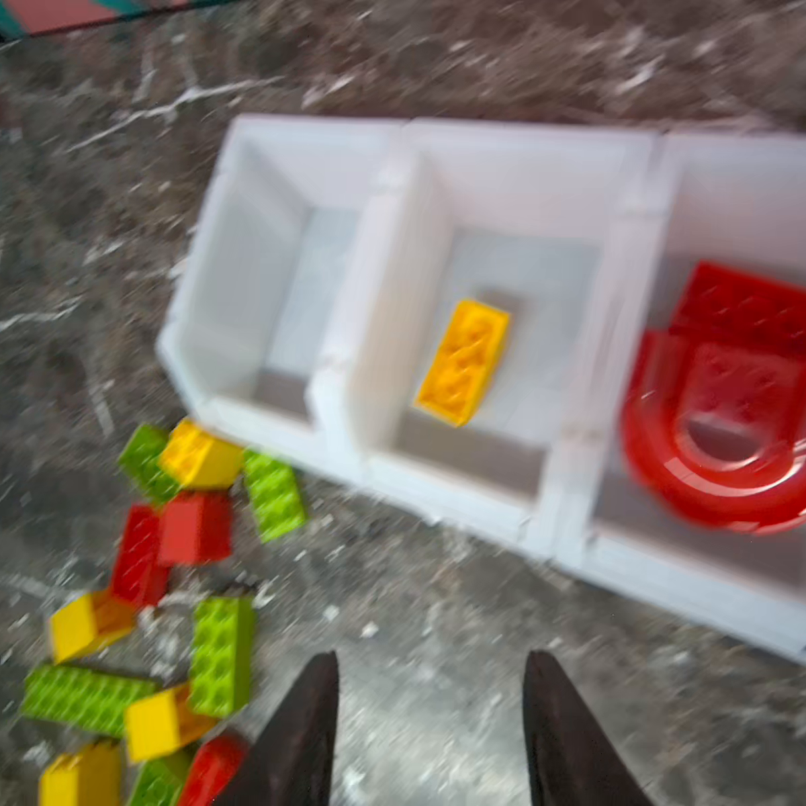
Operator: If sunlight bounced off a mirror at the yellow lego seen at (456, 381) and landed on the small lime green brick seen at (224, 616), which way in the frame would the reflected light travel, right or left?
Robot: Left.
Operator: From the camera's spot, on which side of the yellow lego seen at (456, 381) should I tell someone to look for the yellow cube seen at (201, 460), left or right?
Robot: Left.
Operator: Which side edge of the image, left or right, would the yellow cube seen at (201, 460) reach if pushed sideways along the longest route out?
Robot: Right.
